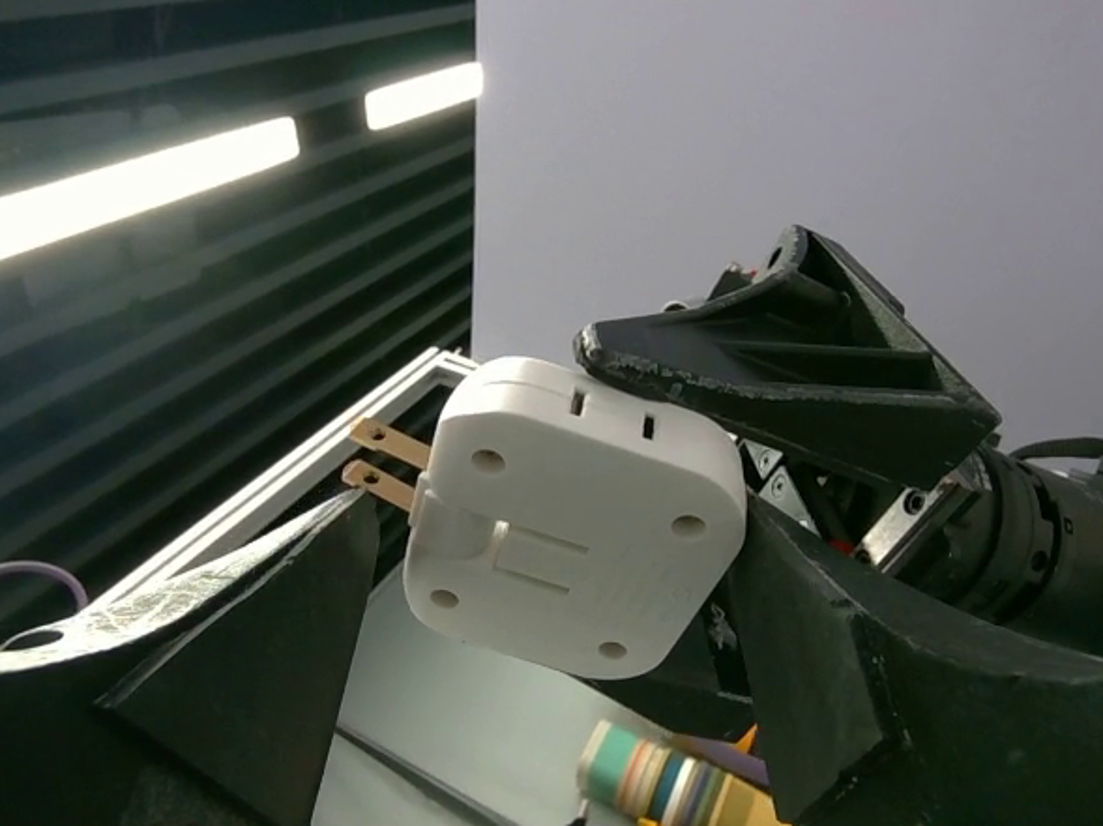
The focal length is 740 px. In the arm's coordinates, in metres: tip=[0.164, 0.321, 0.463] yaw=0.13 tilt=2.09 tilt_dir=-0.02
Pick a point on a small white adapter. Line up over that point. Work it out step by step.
Small white adapter: at (579, 510)
Spot straight below the gripper: (699, 571)
Offset right in the picture ≈ -0.010 m
Offset up in the picture ≈ -0.017 m (measured parallel to the ground, though from here the point appears above the landing spot)
Picture right, in the arm's axes = (cos(yaw), sin(yaw)) = (cos(0.13), sin(0.13)) = (0.992, 0.130)
Picture up, in the arm's axes = (-sin(yaw), cos(yaw)) = (-0.130, 0.992)
Move = offset right × picture right + offset up × picture up = -0.010 × (0.992, 0.130) + (-0.017) × (-0.130, 0.992) = (-0.008, -0.018) m
Goal = tip + move = (0.164, 0.321) + (-0.008, -0.018) = (0.156, 0.303) m
Distance to move = √((-0.008)² + (-0.018)²) = 0.01970 m
Lined up before the move (within 0.02 m)? 0.01970 < 0.02, so yes
